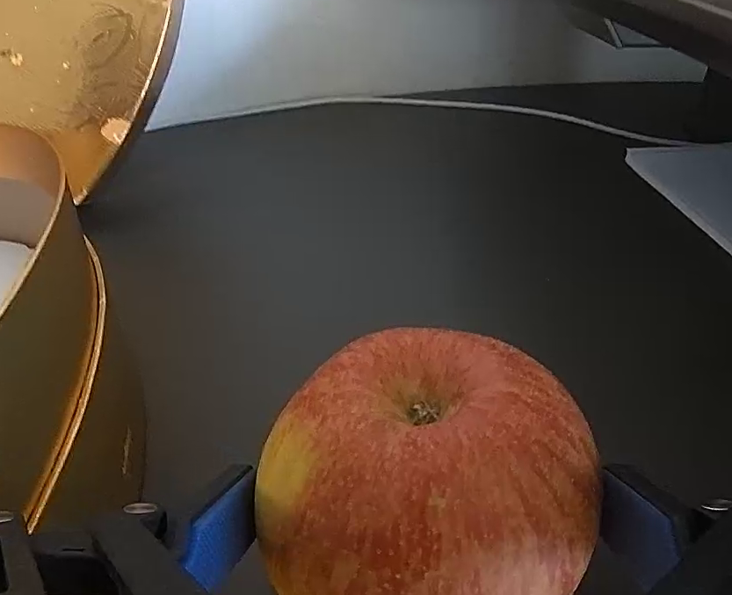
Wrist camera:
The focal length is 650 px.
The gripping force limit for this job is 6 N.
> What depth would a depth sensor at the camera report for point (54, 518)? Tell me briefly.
The range from the camera to point (54, 518) is 140 millimeters.
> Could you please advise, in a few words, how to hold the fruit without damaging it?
Grip gently to avoid bruising.
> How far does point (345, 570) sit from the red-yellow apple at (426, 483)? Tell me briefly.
Straight-line distance, the red-yellow apple at (426, 483) to point (345, 570): 20 millimeters.
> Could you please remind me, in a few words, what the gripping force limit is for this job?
6 N
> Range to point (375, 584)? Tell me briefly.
In this image, the depth of point (375, 584) is roughly 98 millimeters.
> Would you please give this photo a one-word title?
Apple
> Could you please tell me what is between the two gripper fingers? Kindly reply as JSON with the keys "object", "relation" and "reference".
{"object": "apple", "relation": "between", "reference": "gripper fingers"}
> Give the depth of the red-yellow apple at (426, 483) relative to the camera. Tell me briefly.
The red-yellow apple at (426, 483) lies at roughly 100 millimeters from the camera.
